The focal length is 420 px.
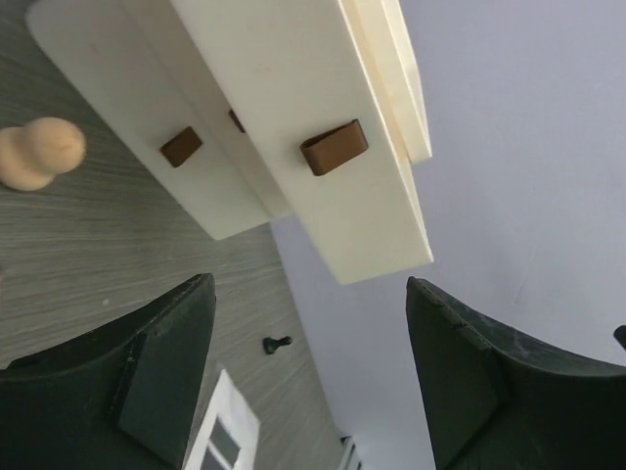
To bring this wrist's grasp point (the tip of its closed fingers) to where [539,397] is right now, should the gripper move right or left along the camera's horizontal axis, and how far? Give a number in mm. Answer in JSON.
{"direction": "right", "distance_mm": 35}

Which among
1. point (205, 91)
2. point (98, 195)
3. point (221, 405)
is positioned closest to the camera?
point (98, 195)

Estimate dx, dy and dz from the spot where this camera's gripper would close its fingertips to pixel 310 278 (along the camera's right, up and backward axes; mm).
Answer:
(-3, -53, -544)

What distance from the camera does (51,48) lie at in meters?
0.33

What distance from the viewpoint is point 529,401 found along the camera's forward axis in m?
0.06

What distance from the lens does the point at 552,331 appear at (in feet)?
1.99

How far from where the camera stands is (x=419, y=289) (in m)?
0.13

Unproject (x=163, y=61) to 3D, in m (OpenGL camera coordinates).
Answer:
(-0.120, 0.140, -0.341)

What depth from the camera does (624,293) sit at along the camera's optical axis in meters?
0.58

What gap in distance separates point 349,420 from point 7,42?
2.092 ft

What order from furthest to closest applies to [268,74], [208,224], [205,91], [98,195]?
[208,224]
[205,91]
[98,195]
[268,74]

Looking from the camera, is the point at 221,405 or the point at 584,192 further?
the point at 584,192

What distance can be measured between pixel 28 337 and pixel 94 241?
89mm

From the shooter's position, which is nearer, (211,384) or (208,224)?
(211,384)

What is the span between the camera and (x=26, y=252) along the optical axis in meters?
0.26

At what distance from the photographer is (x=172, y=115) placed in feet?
1.22

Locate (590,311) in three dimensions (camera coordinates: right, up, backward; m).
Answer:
(0.395, -0.110, -0.593)

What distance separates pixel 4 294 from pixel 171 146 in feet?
0.62

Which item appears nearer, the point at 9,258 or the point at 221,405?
the point at 9,258

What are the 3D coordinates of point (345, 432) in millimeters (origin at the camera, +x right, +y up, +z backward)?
(53, -318, -676)

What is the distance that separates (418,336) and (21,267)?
0.23 meters

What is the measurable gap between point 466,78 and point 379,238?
0.45 metres

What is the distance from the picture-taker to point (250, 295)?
1.714 feet

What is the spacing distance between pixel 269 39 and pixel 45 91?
0.661 feet

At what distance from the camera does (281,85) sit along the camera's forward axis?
23.0 cm

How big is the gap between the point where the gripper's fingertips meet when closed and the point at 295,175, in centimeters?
13.0

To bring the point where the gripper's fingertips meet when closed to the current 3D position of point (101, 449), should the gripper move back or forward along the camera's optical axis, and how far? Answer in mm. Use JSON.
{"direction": "back", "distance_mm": 77}
